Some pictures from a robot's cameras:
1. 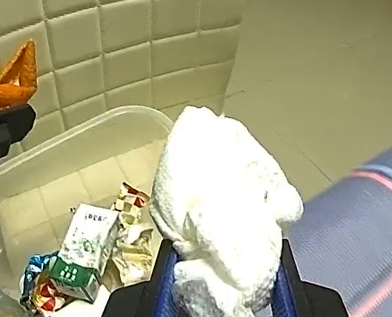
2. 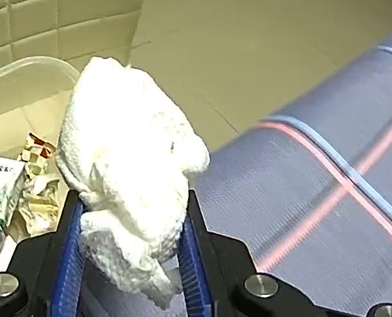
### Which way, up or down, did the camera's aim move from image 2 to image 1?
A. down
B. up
B

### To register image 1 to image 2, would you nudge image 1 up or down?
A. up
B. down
A

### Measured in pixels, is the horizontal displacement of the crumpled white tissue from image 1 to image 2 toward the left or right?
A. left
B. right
A

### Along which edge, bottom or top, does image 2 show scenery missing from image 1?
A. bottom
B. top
A

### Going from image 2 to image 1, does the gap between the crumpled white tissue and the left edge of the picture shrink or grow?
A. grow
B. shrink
A

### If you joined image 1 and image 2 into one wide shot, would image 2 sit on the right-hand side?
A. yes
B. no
A

